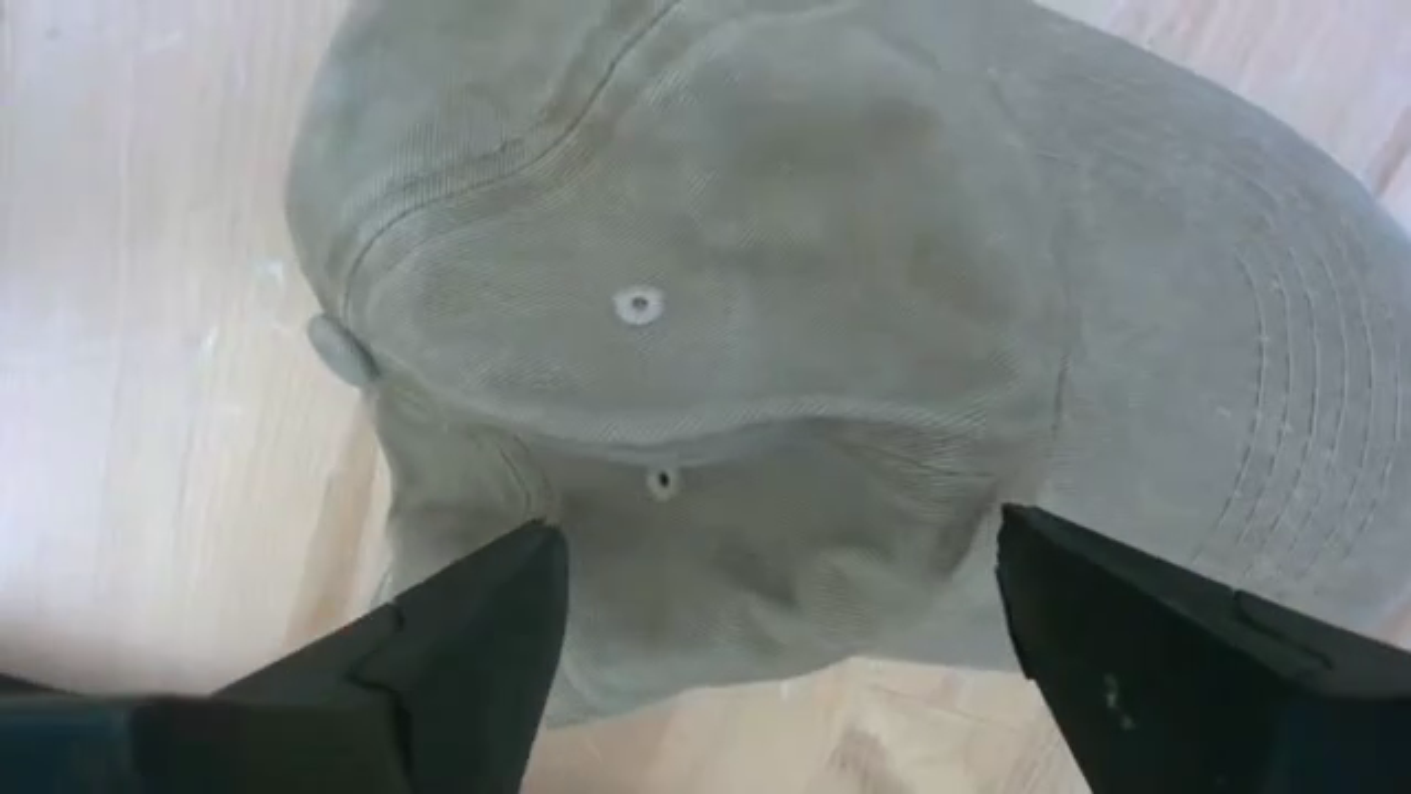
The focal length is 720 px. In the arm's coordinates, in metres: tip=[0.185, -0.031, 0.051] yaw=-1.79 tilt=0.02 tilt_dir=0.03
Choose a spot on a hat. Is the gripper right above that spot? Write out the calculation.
Hat: pixel (801, 276)
Where the gripper would land: (773, 502)
Gap right in the image ≈ 0.004 m
Gap up in the image ≈ 0.036 m
Image right, in the arm's axes = (cos(yaw), sin(yaw)) = (cos(-1.79), sin(-1.79)) = (-0.217, -0.976)
Image up, in the arm's axes = (-sin(yaw), cos(yaw)) = (0.976, -0.217)
Move = gap right · image right + gap up · image up = 0.004 · (-0.217, -0.976) + 0.036 · (0.976, -0.217) = (0.034, -0.012) m
Goal = tip + move = (0.185, -0.031) + (0.034, -0.012) = (0.219, -0.043) m
Length of the move = √(0.034² + (-0.012)²) = 0.036 m
Lined up (within 0.02 m)? 0.036 ≥ 0.02, so no
